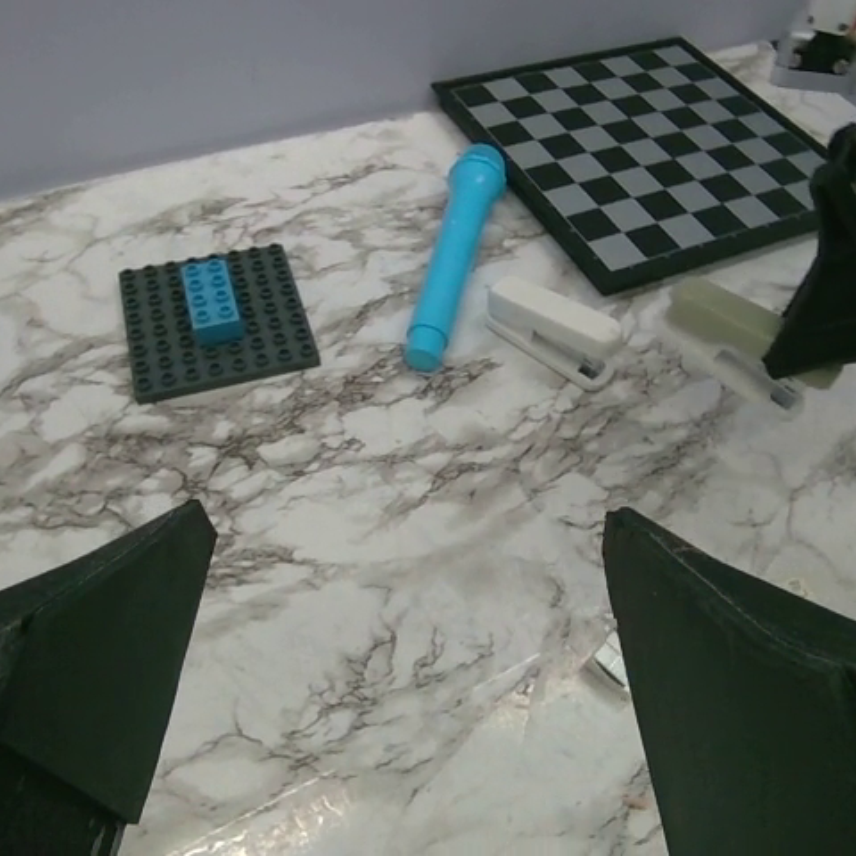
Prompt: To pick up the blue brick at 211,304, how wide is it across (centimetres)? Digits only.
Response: 3.3

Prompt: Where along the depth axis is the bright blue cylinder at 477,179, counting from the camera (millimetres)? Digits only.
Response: 577

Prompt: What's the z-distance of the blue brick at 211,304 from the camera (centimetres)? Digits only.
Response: 49.1

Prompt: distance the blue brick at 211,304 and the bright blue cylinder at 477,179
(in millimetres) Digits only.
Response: 242

